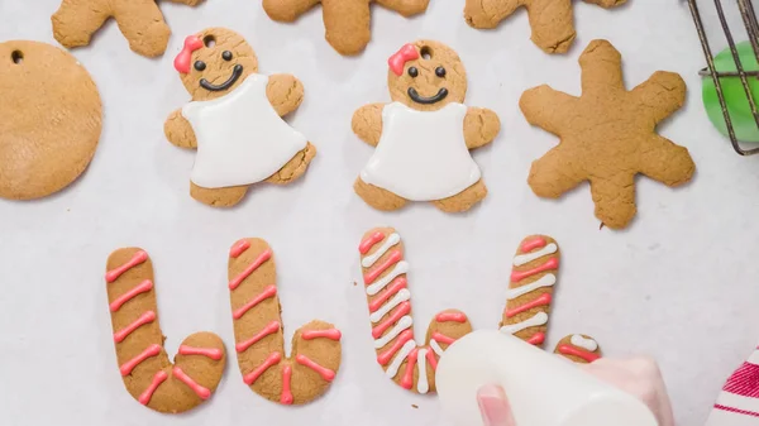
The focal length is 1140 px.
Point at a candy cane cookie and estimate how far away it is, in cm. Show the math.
Position in the image: (149, 341)
Endpoints: (109, 257), (192, 407)
Span in the image = √((192 − 109)² + (407 − 257)²) = 171 px
Actual span ≈ 8.6 cm
Depth = focal length × actual span / span in the image = 1140 × 8.6 / 171 = 57.3 cm
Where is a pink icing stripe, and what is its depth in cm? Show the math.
Position in the image: (530, 305)
Endpoints: (506, 315), (550, 296)
Span in the image = √((550 − 506)² + (315 − 296)²) = 48 px
Actual span ≈ 2.4 cm
Depth = focal length × actual span / span in the image = 1140 × 2.4 / 48 = 57.0 cm
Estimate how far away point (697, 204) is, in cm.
56.9
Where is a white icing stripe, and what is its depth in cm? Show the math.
Position in the image: (531, 286)
Endpoints: (506, 297), (555, 277)
Span in the image = √((555 − 506)² + (297 − 277)²) = 53 px
Actual span ≈ 2.6 cm
Depth = focal length × actual span / span in the image = 1140 × 2.6 / 53 = 55.9 cm
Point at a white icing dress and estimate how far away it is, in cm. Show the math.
Position in the image: (240, 137)
Endpoints: (192, 168), (280, 116)
Span in the image = √((280 − 192)² + (168 − 116)²) = 102 px
Actual span ≈ 5.0 cm
Depth = focal length × actual span / span in the image = 1140 × 5.0 / 102 = 55.9 cm
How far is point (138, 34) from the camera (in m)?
0.567
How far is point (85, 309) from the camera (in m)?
0.579
